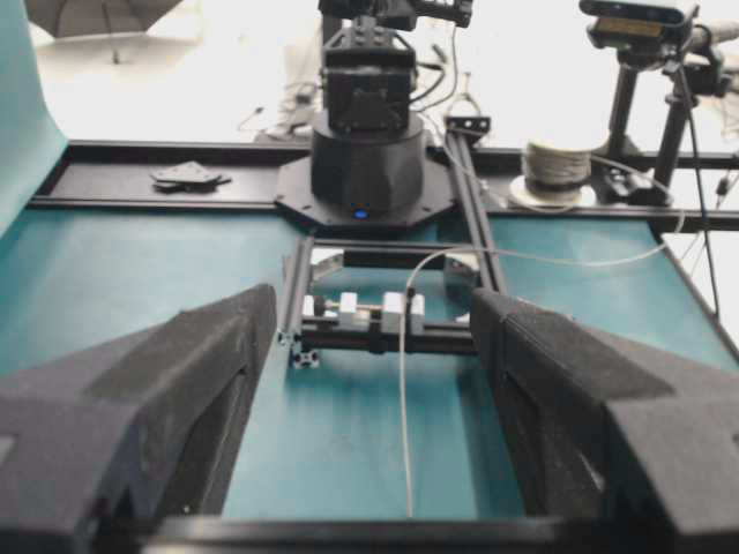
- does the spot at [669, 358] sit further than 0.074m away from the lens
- Yep.
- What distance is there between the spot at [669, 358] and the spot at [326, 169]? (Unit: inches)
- 27.6in.
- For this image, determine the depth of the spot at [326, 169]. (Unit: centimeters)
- 79.5cm.
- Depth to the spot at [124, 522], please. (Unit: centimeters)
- 8.5cm.
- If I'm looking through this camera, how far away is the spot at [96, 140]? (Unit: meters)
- 0.953m.
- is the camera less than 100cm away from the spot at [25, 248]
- Yep.
